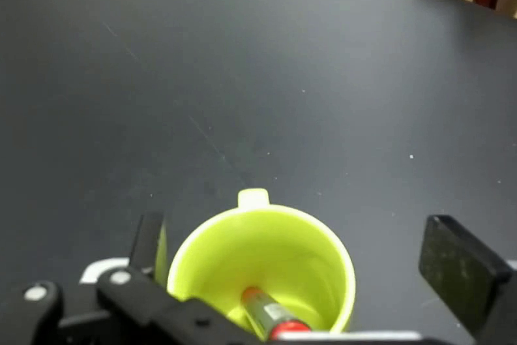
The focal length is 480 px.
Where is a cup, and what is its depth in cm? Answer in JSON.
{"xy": [256, 239], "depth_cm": 26.0}
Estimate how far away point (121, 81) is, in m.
0.52
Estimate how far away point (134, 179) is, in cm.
41.4
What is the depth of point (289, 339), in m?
0.10
